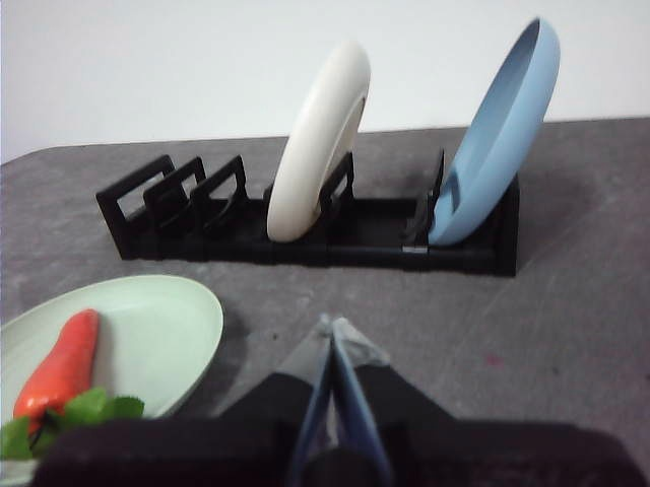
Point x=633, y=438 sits 24 cm from the camera.
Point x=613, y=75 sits 65 cm from the camera.
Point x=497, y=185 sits 31 cm from the camera.
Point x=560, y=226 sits 44 cm from the camera.
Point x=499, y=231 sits 38 cm from the camera.
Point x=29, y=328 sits 38 cm from the camera.
